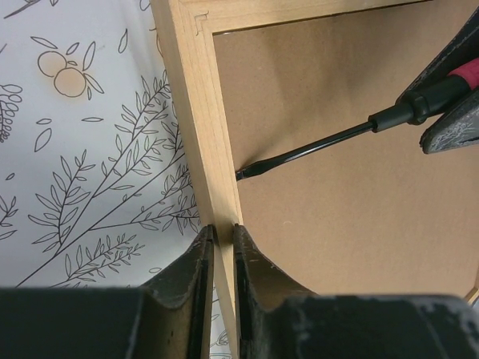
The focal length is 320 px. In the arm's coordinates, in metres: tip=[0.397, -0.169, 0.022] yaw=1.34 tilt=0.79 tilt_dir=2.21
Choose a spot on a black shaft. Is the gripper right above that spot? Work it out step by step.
Black shaft: at (259, 167)
Where the gripper would land: (211, 227)
Offset right in the picture ≈ 0.020 m
Offset up in the picture ≈ 0.029 m
Picture right, in the arm's axes = (cos(yaw), sin(yaw)) = (cos(1.34), sin(1.34)) = (0.229, 0.973)
Picture up, in the arm's axes = (-sin(yaw), cos(yaw)) = (-0.973, 0.229)
Move = offset right × picture right + offset up × picture up = 0.020 × (0.229, 0.973) + 0.029 × (-0.973, 0.229) = (-0.024, 0.026) m
New position = tip + move = (0.397, -0.169) + (-0.024, 0.026) = (0.373, -0.143) m
Distance to move = √((-0.024)² + 0.026²) = 0.035 m
Lined up (within 0.02 m)? 0.035 ≥ 0.02, so no
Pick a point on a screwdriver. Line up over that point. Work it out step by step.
Screwdriver: at (417, 106)
Where the gripper would land: (211, 227)
Offset right in the picture ≈ 0.077 m
Offset up in the picture ≈ 0.058 m
Picture right, in the arm's axes = (cos(yaw), sin(yaw)) = (cos(1.34), sin(1.34)) = (0.229, 0.973)
Picture up, in the arm's axes = (-sin(yaw), cos(yaw)) = (-0.973, 0.229)
Move = offset right × picture right + offset up × picture up = 0.077 × (0.229, 0.973) + 0.058 × (-0.973, 0.229) = (-0.039, 0.088) m
New position = tip + move = (0.397, -0.169) + (-0.039, 0.088) = (0.358, -0.081) m
Distance to move = √((-0.039)² + 0.088²) = 0.096 m
Lined up before moving (within 0.02 m)? 0.096 ≥ 0.02, so no
